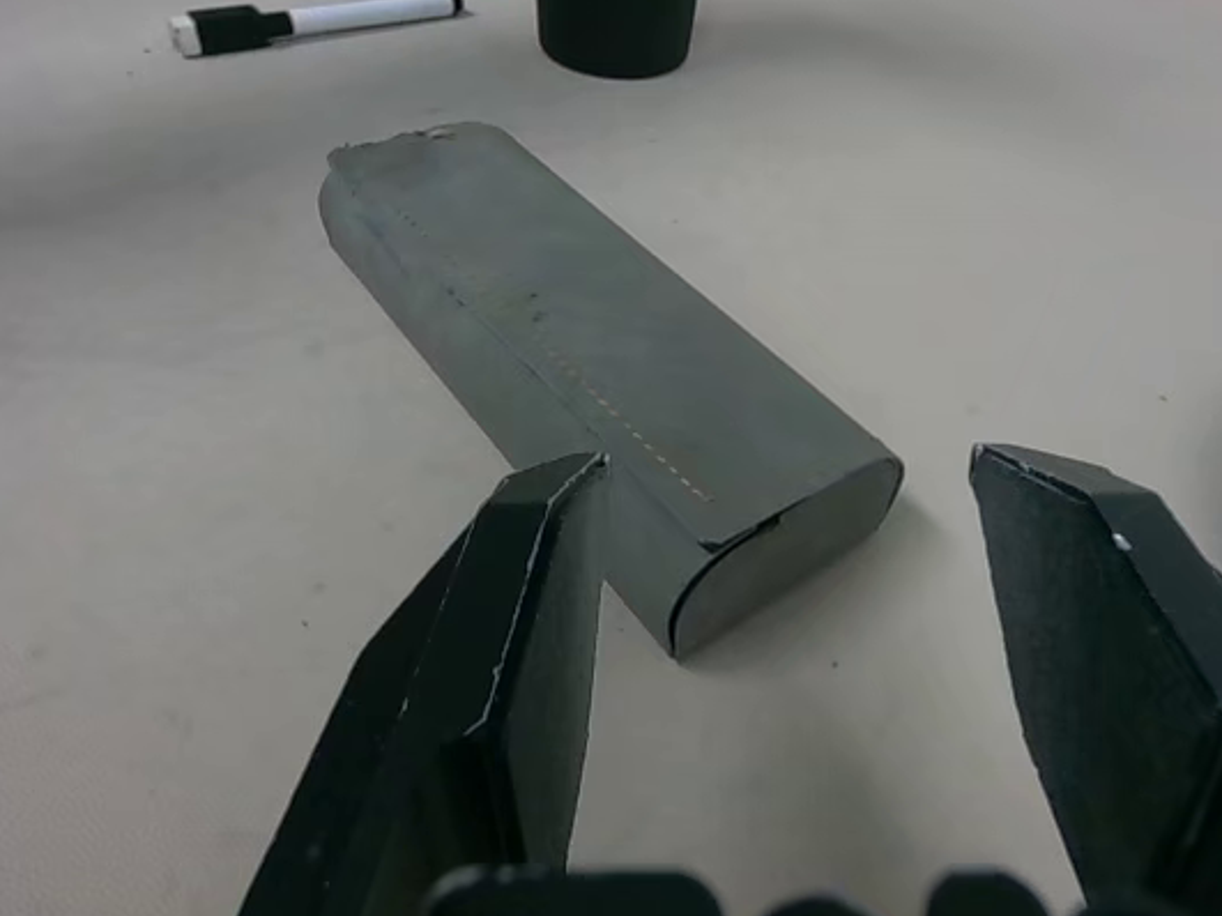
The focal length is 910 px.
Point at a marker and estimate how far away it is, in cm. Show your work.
Pixel: (228, 28)
Endpoints: (172, 36), (463, 4)
Size in pixels = √((463 − 172)² + (36 − 4)²) = 293 px
Physical size ≈ 11.0 cm
Distance = focal length × physical size / size in pixels = 910 × 11.0 / 293 = 34.2 cm
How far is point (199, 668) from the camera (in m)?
0.16
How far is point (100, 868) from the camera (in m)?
0.13
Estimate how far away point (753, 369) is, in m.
0.18
